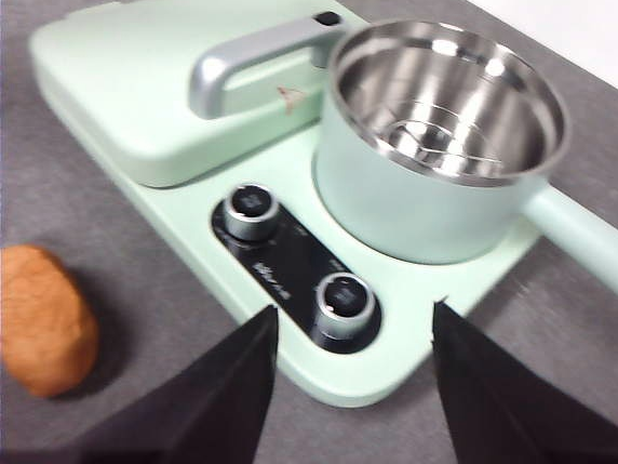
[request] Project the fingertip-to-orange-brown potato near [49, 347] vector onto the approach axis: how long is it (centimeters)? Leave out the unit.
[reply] 11.1
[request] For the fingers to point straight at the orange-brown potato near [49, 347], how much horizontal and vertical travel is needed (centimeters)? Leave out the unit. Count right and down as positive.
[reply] (-16.3, 9.4)
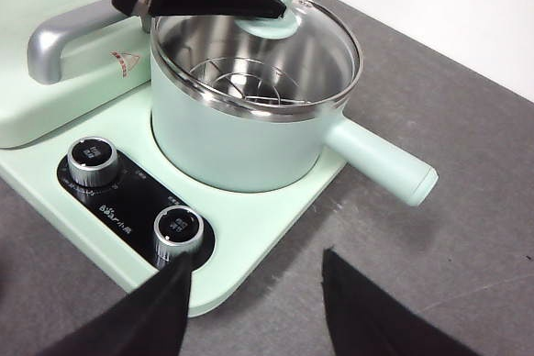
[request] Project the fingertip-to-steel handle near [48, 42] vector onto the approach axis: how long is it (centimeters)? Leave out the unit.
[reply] 20.2
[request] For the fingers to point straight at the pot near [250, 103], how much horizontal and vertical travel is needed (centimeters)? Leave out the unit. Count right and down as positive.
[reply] (-0.4, -1.5)
